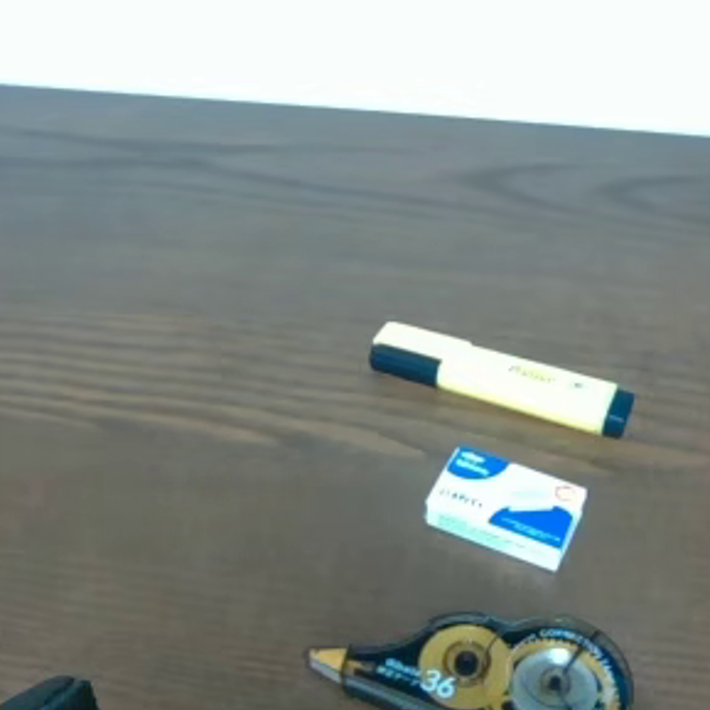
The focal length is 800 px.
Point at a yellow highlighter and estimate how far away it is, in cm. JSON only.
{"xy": [416, 355], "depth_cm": 35.0}
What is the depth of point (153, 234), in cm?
44.3
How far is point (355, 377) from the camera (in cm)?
36.0
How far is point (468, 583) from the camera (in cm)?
28.1
